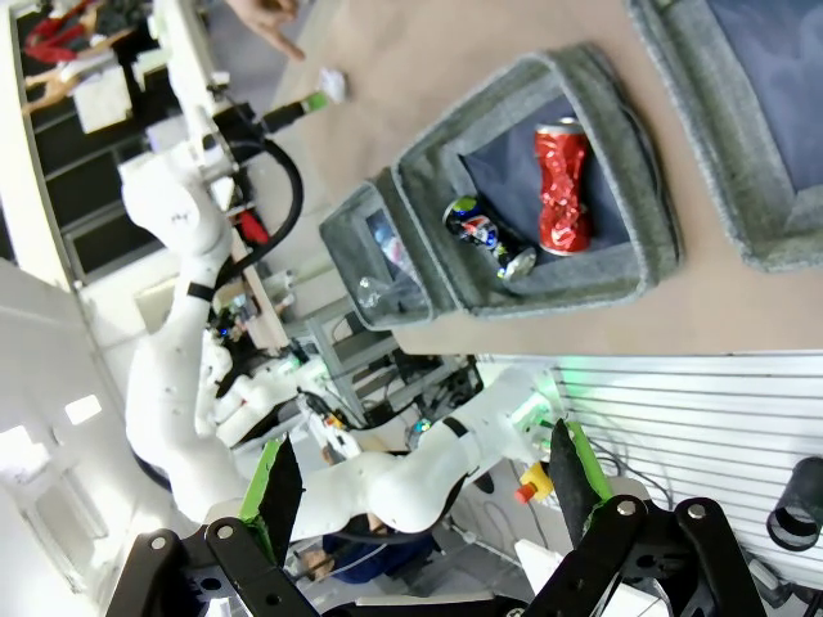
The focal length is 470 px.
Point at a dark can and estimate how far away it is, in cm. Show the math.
Pixel: (470, 221)
Endpoints: (451, 205), (527, 272)
Span in the image = √((527 − 451)² + (272 − 205)²) = 101 px
Physical span ≈ 11.9 cm
Depth = focal length × physical span ÷ span in the image = 470 × 11.9 ÷ 101 = 55.4 cm
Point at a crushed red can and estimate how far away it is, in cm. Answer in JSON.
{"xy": [561, 144], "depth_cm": 37.6}
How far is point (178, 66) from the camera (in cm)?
171.0
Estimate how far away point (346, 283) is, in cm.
87.2
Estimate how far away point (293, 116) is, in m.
0.657
